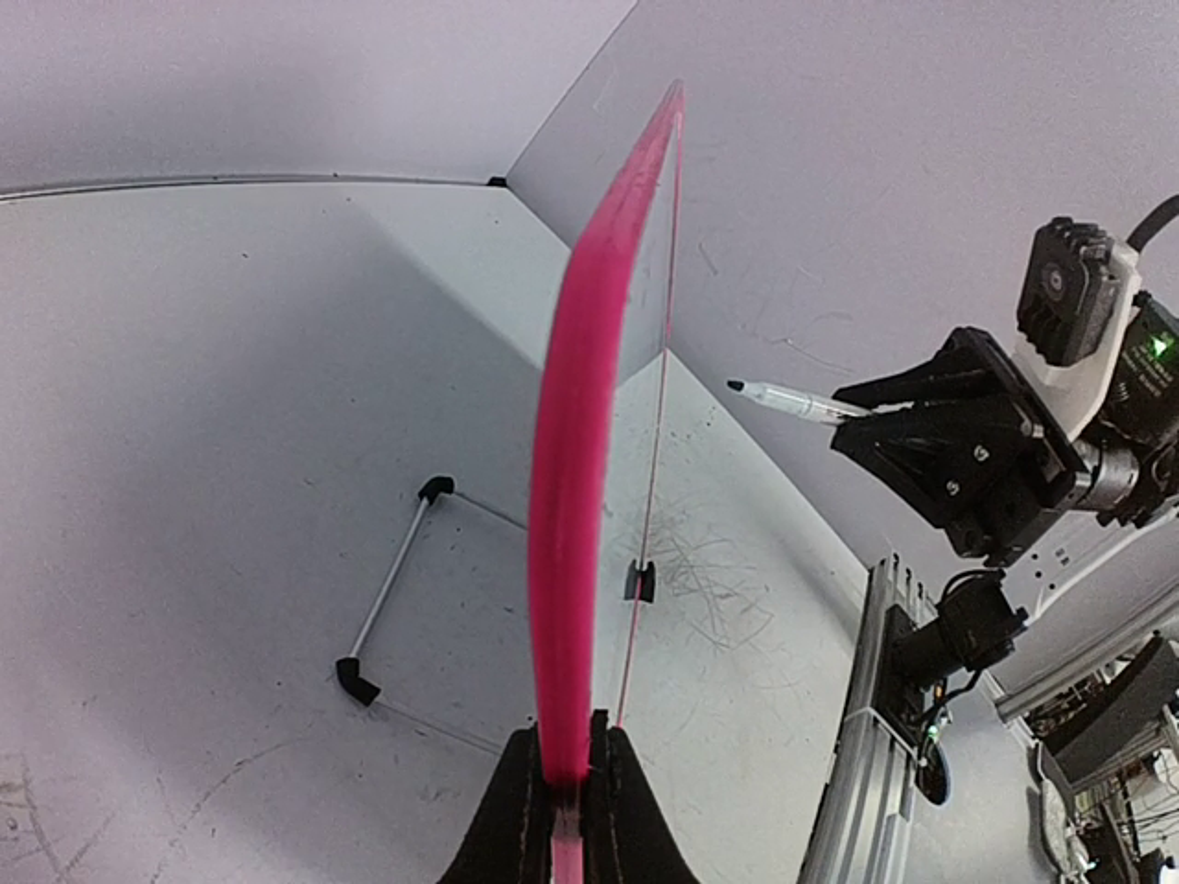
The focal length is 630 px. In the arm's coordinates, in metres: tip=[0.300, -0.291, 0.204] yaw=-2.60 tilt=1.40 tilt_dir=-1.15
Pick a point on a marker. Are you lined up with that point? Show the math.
Marker: pixel (807, 406)
Going straight down, the gripper lands at: (298, 878)
Offset right in the picture ≈ 0.091 m
Offset up in the picture ≈ 0.145 m
Picture right, in the arm's axes = (cos(yaw), sin(yaw)) = (cos(-2.60), sin(-2.60)) = (-0.857, -0.516)
Picture up, in the arm's axes = (-sin(yaw), cos(yaw)) = (0.516, -0.857)
Move = offset right × picture right + offset up × picture up = 0.091 × (-0.857, -0.516) + 0.145 × (0.516, -0.857) = (-0.003, -0.171) m
Target = tip + move = (0.300, -0.291) + (-0.003, -0.171) = (0.297, -0.462) m
Distance to move = √((-0.003)² + (-0.171)²) = 0.171 m
Lined up (within 0.02 m)? 0.171 ≥ 0.02, so no
